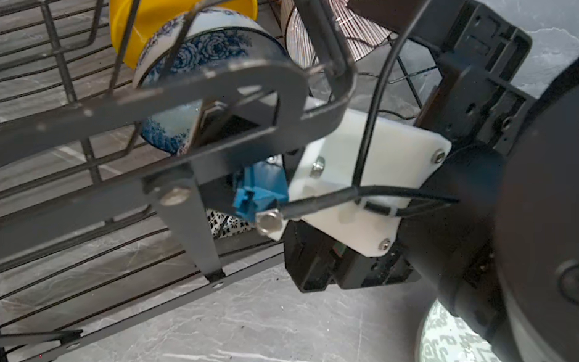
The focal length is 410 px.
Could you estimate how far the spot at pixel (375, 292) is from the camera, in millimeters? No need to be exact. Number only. 345
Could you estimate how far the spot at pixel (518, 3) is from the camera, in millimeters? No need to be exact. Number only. 454
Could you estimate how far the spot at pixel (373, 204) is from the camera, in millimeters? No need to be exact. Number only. 168
